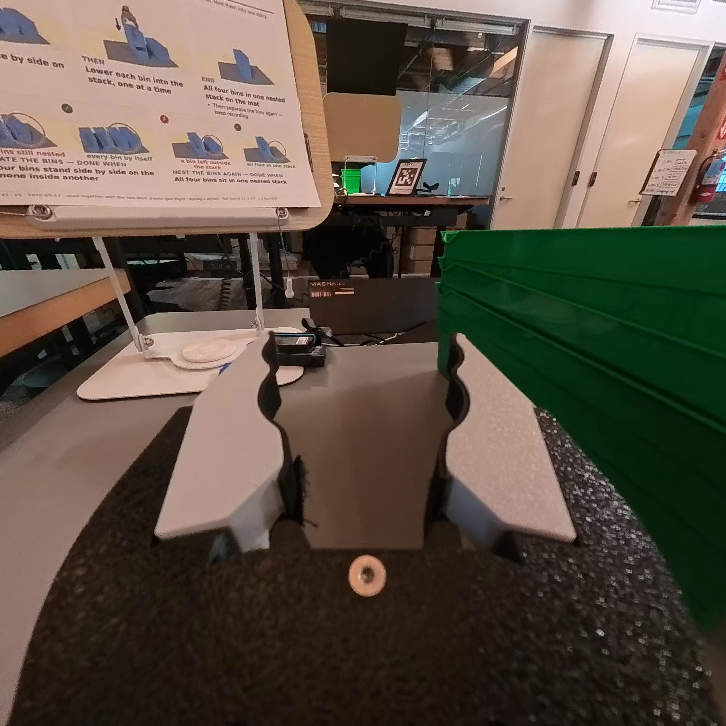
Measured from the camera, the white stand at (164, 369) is 35.1 centimetres away.
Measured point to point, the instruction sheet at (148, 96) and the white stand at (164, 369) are 25.9 centimetres apart.
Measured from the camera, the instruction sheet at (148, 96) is 27.3 centimetres away.
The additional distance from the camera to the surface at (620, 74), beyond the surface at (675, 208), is 59.1 centimetres.
